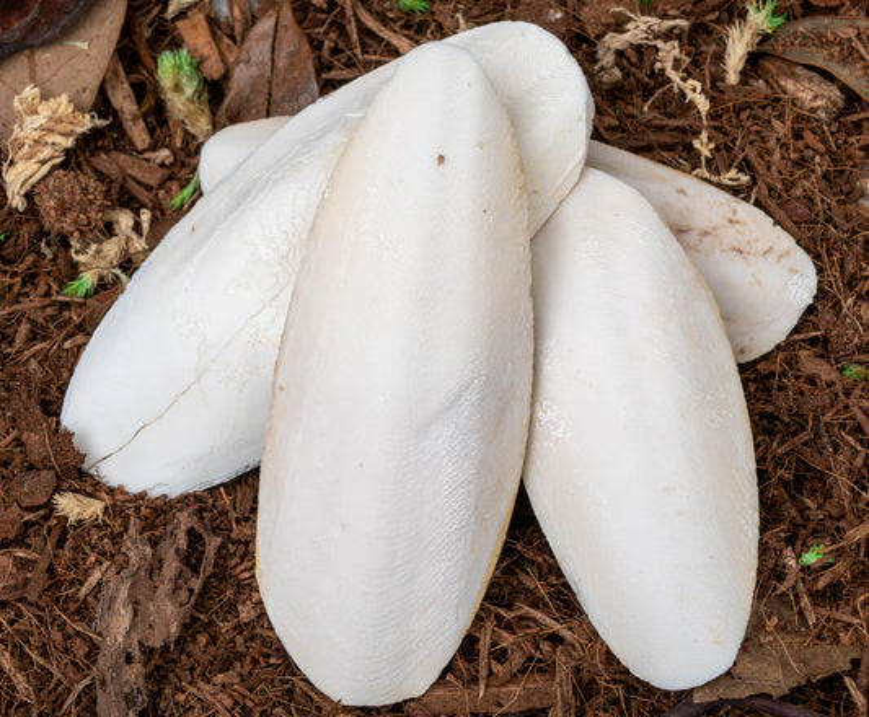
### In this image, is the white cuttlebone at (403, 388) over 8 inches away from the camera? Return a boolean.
true

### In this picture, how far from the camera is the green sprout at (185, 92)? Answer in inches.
approx. 17.0 inches

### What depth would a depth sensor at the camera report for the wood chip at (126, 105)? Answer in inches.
approx. 17.4 inches

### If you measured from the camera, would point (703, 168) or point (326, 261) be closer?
point (326, 261)

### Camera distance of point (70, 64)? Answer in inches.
approx. 16.9 inches

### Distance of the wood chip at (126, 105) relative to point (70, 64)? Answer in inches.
approx. 0.8 inches

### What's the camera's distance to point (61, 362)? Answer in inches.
approx. 16.2 inches

